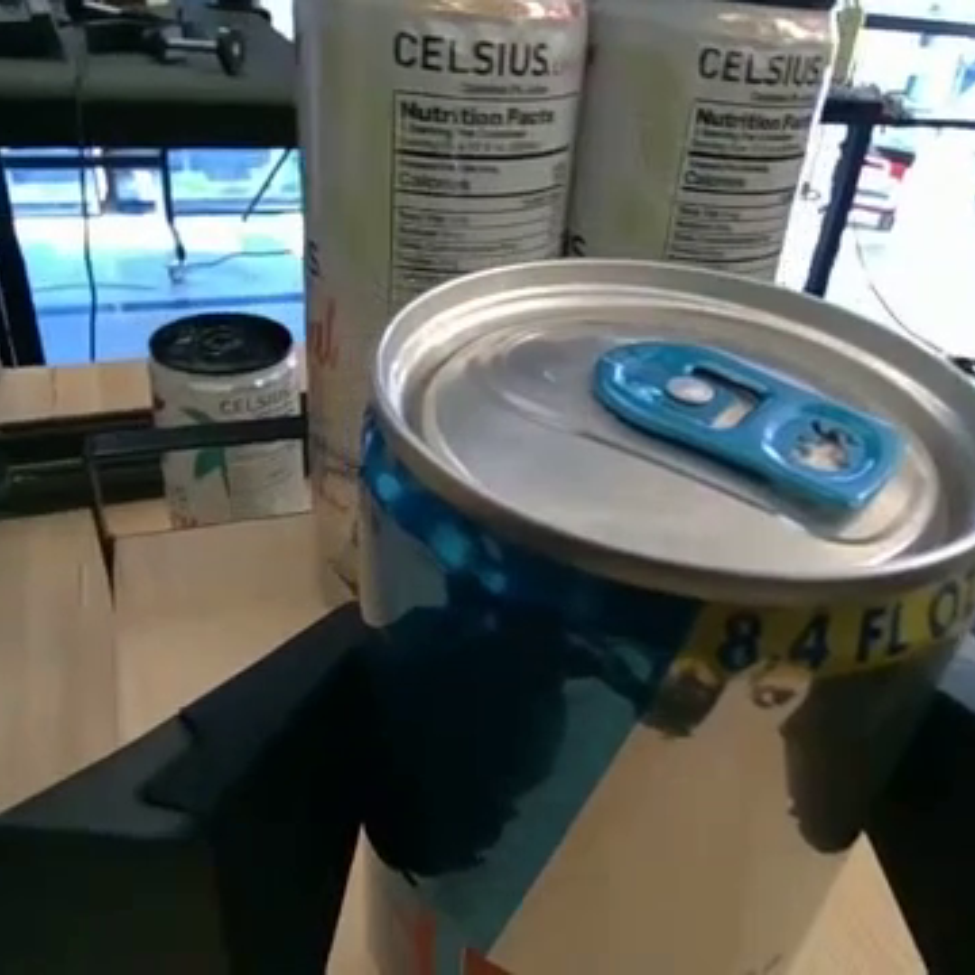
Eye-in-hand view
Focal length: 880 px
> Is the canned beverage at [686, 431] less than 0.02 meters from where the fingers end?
no
